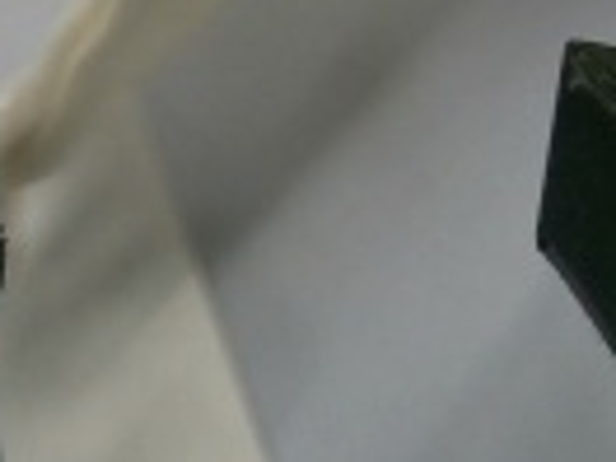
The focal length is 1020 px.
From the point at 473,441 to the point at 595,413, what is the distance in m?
0.02

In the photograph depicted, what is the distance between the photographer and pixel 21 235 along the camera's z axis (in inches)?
5.55

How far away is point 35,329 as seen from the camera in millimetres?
136

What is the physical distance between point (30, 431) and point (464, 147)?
7.4cm

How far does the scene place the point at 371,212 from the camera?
148mm

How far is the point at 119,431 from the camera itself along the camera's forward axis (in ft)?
0.43

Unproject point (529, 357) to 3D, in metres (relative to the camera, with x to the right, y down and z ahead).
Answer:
(0.029, 0.017, 0.142)

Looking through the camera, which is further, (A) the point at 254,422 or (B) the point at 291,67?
(B) the point at 291,67

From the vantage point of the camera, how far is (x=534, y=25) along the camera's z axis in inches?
6.47

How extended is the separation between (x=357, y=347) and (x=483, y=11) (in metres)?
0.06

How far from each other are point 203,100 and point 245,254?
0.084ft

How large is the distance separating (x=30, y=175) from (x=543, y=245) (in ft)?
0.24

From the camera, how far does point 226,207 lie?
0.479ft

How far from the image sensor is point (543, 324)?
0.14m

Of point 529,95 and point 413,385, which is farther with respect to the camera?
point 529,95

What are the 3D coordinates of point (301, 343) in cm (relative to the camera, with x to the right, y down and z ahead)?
(-0.1, 1.5, 13.9)

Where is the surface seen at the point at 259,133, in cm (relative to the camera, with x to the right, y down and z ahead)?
(-0.8, -1.5, 15.1)

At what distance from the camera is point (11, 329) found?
0.445ft

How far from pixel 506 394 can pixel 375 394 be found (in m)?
0.02

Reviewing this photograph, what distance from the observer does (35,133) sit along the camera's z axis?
0.462ft
